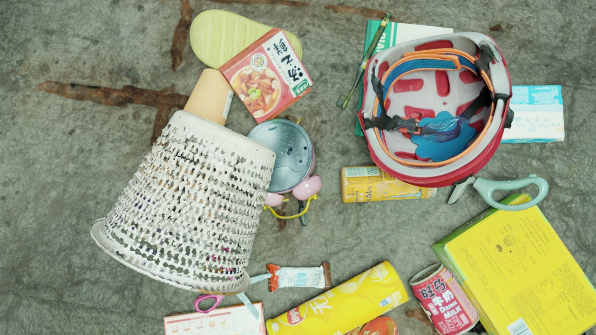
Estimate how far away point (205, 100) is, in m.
0.663
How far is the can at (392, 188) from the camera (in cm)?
68.4
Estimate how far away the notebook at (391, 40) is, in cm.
73.3
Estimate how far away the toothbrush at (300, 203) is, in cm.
71.2
